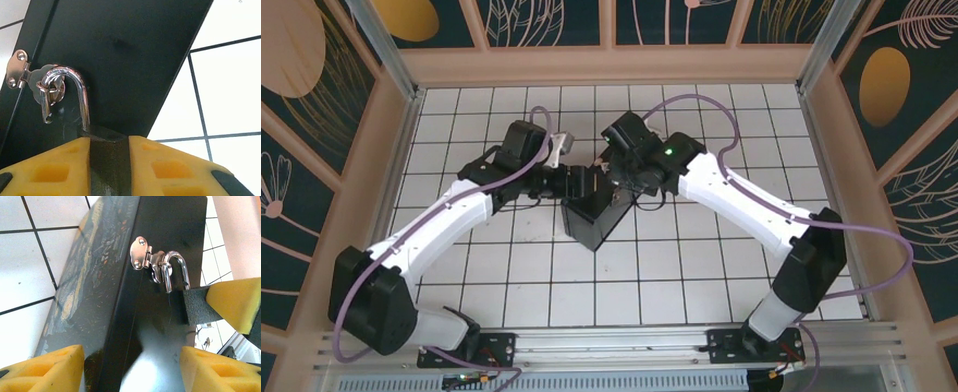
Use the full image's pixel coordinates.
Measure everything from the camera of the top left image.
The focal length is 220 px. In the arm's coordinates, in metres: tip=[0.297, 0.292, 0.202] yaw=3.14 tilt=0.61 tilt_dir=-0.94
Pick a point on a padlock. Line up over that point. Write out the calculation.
Padlock: pixel (107, 152)
Going straight down, the gripper lands at: (109, 149)
Offset right in the image ≈ 0.002 m
Offset up in the image ≈ 0.002 m
Image right, in the arm's axes = (cos(yaw), sin(yaw)) = (cos(3.14), sin(3.14)) = (-1.000, 0.002)
Image up, in the arm's axes = (-sin(yaw), cos(yaw)) = (-0.002, -1.000)
Move = offset right * image right + offset up * image up = 0.002 * (-1.000, 0.002) + 0.002 * (-0.002, -1.000) = (-0.002, -0.002) m
New position = tip + move = (0.297, 0.292) + (-0.002, -0.002) = (0.295, 0.290) m
Distance to move = sqrt((-0.002)^2 + (-0.002)^2) = 0.003 m
Lined up already (within 0.02 m)? 0.003 < 0.02, so yes
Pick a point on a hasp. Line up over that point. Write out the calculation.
Hasp: pixel (20, 70)
Going straight down, the gripper lands at: (109, 149)
Offset right in the image ≈ -0.060 m
Offset up in the image ≈ 0.034 m
Image right, in the arm's axes = (cos(yaw), sin(yaw)) = (cos(3.14), sin(3.14)) = (-1.000, 0.002)
Image up, in the arm's axes = (-sin(yaw), cos(yaw)) = (-0.002, -1.000)
Move = offset right * image right + offset up * image up = -0.060 * (-1.000, 0.002) + 0.034 * (-0.002, -1.000) = (0.060, -0.034) m
New position = tip + move = (0.297, 0.292) + (0.060, -0.034) = (0.357, 0.258) m
Distance to move = sqrt(0.060^2 + (-0.034)^2) = 0.069 m
Lined up already (within 0.02 m)? 0.069 >= 0.02, so no
